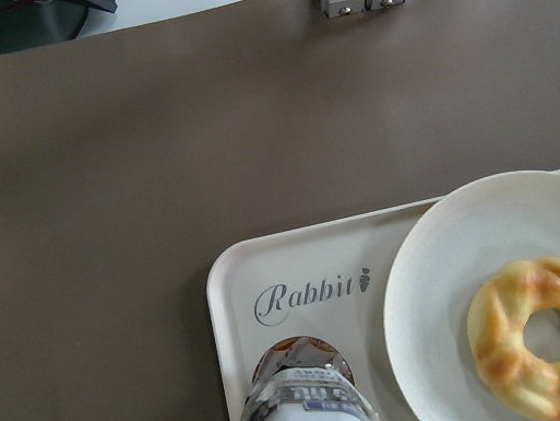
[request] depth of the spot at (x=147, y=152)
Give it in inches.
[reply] 15.4
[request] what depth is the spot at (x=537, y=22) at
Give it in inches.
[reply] 15.2
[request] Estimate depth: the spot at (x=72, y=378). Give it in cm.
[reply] 36.8
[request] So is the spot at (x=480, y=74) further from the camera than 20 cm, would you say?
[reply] Yep
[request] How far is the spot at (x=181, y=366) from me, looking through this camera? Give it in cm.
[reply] 36.3
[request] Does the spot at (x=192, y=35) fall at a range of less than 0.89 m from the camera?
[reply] Yep
